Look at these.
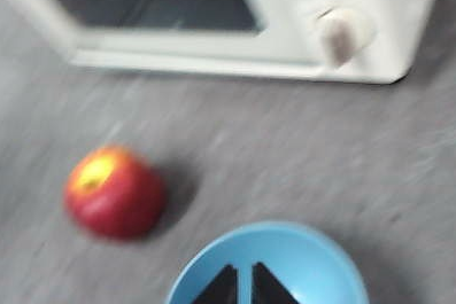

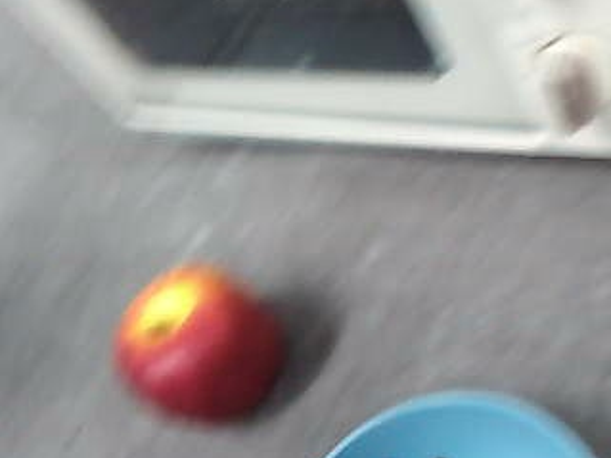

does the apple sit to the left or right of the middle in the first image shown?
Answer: left
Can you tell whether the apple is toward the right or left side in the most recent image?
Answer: left
